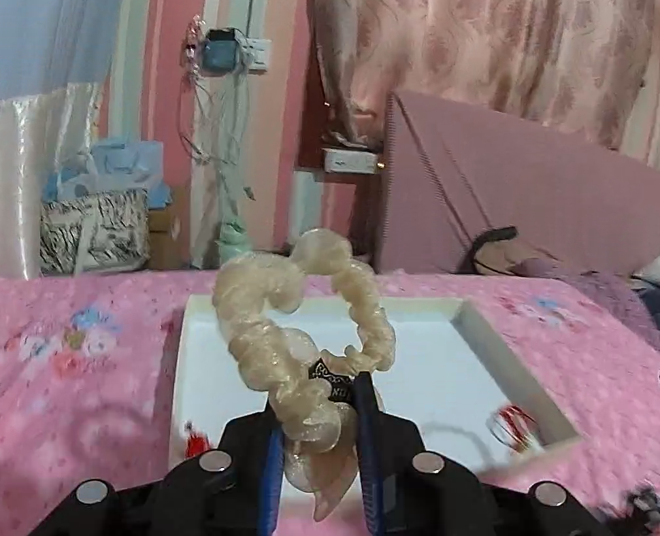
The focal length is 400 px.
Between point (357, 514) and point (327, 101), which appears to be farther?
point (327, 101)

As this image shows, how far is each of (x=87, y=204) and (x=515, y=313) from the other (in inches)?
28.26

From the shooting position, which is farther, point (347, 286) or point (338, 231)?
point (338, 231)

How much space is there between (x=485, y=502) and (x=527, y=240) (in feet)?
4.50

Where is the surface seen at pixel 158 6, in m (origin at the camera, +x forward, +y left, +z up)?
(0.823, 0.440, 0.691)

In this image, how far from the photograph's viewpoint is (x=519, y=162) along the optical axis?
1.19 metres

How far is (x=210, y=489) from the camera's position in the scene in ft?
0.22

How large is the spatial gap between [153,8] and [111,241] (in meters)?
0.66

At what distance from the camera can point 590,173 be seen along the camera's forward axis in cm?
129.8

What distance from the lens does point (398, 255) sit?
114.9 cm

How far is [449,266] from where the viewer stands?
1.21 metres

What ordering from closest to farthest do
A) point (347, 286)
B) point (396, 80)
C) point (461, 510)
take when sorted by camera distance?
point (461, 510), point (347, 286), point (396, 80)

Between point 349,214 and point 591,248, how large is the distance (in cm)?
100.0

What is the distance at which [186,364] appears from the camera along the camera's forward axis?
1.135 ft

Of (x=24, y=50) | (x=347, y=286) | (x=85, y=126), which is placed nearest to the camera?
(x=347, y=286)

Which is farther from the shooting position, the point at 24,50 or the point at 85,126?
the point at 85,126

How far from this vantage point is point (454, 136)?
110.5cm

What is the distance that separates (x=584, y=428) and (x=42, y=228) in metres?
0.85

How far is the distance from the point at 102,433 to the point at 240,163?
917 mm

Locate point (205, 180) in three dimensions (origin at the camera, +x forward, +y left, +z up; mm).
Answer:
(1068, 344, 245)

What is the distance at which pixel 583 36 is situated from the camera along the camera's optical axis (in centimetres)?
109.1

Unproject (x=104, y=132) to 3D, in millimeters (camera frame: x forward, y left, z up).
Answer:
(934, 608, 377)

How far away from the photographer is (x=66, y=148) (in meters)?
0.88
